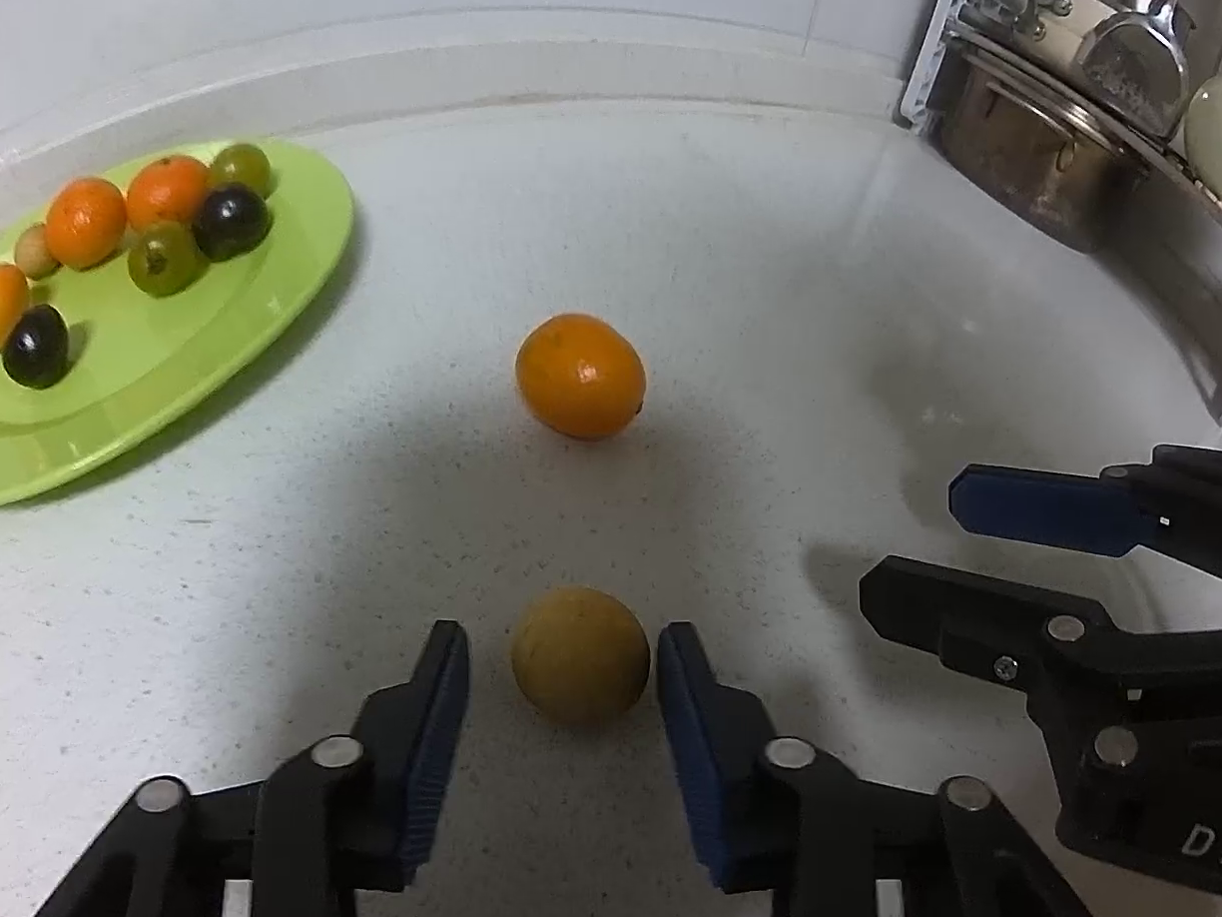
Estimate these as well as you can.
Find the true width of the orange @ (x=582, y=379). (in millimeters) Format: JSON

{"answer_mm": 34}

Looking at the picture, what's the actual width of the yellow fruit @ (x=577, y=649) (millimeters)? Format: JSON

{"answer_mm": 26}

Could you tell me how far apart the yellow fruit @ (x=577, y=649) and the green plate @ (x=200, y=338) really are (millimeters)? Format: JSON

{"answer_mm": 153}

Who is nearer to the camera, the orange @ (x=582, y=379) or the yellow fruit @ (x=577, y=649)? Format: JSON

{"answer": "yellow fruit"}

